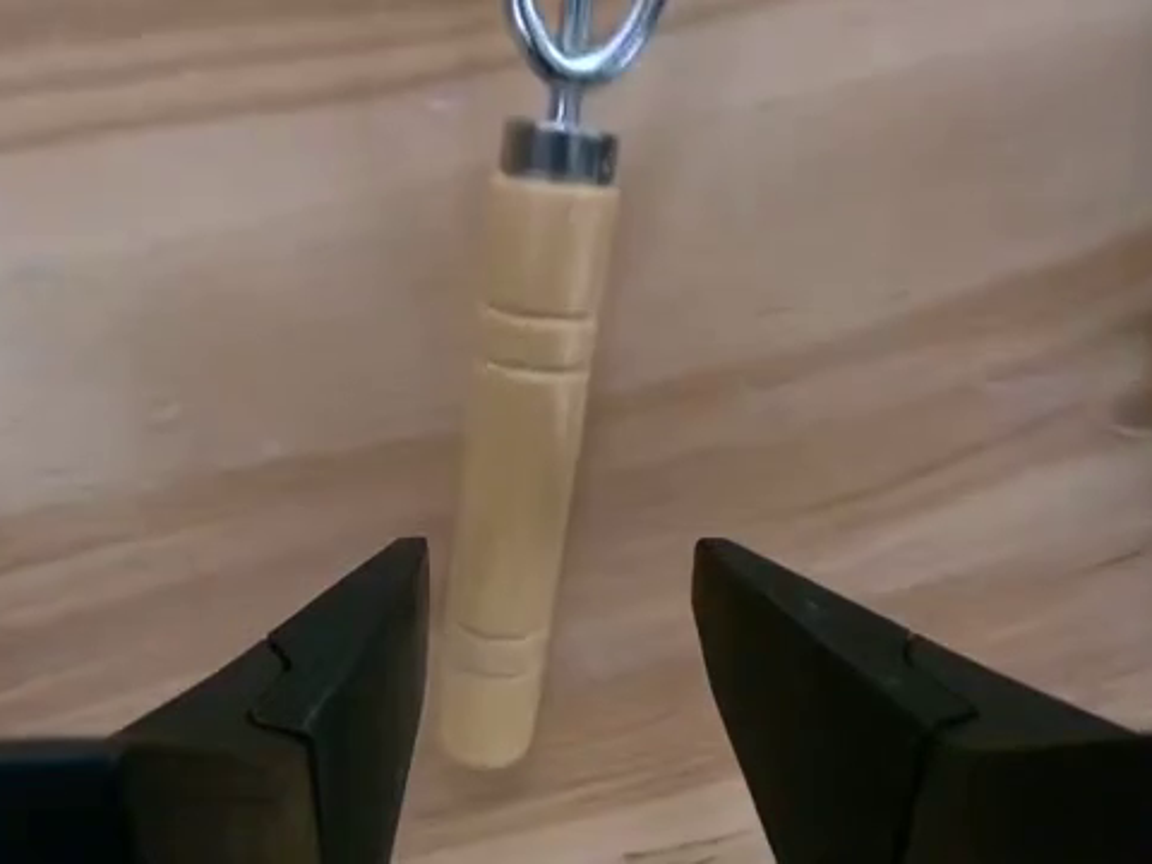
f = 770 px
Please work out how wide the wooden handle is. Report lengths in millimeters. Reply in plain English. About 16 mm, judging by the image.
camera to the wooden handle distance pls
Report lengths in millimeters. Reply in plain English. 102 mm or so.
